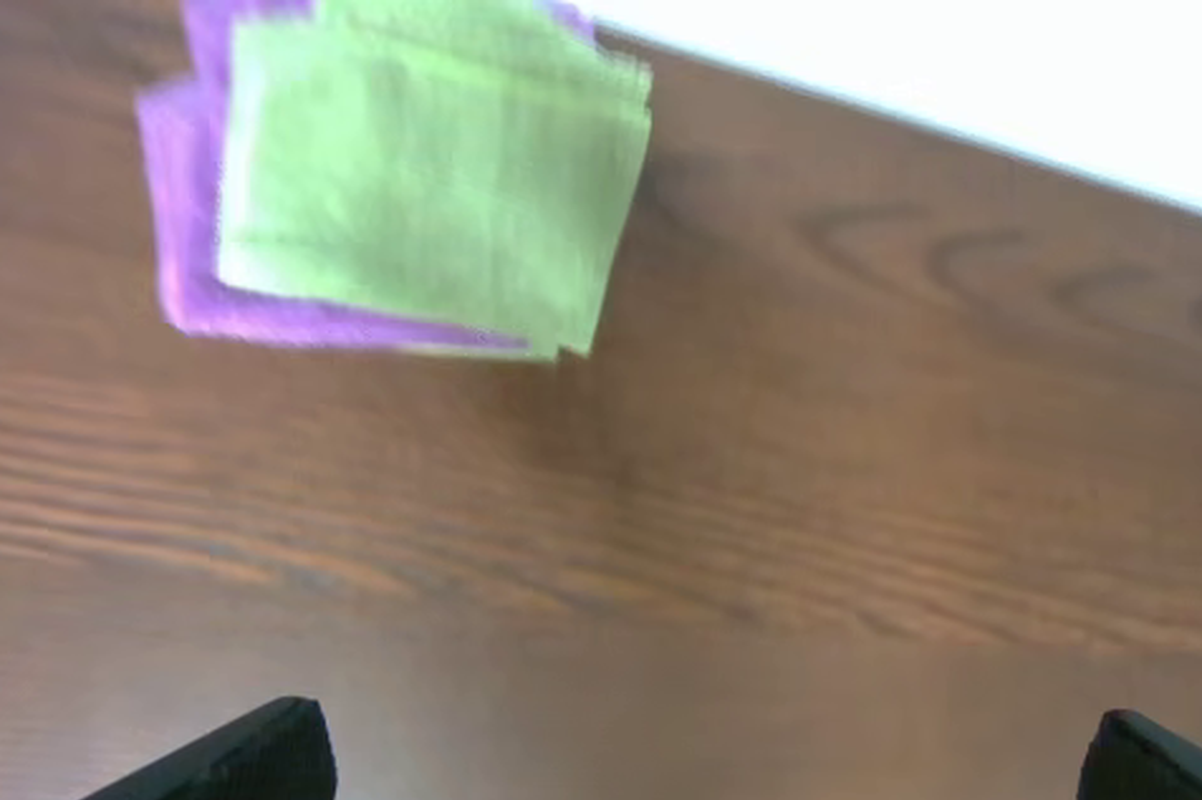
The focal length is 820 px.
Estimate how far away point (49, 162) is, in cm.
37.7
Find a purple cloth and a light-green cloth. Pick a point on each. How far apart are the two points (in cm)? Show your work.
Purple cloth: at (215, 311), depth ~ 33.9 cm
Light-green cloth: at (433, 147), depth ~ 32.3 cm
Gap across the image ~ 11.4 cm
Depth gap = 33.9 - 32.3 = 1.6 cm
Distance = sqrt(gap across the image**2 + depth gap**2) = sqrt(11.4**2 + 1.6**2) = 11.5 cm
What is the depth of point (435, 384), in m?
0.42
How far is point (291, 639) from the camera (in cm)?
36.9
